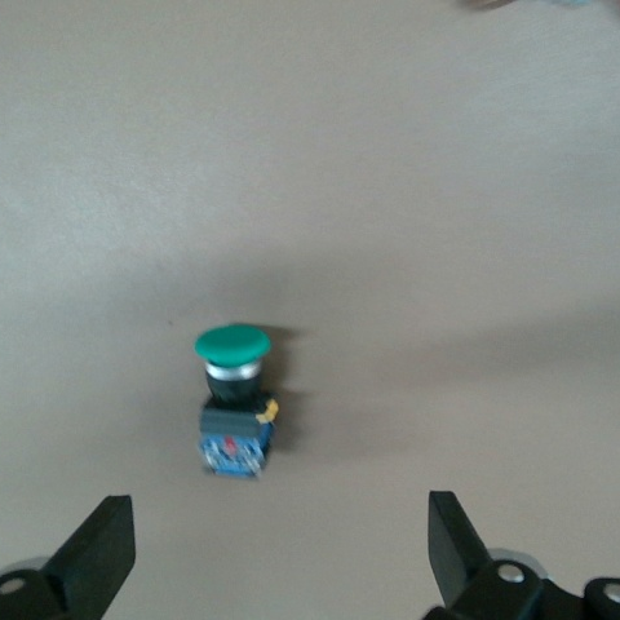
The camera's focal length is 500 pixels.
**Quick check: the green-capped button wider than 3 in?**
Nope.

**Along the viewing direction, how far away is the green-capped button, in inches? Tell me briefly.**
Maybe 10.1 in.

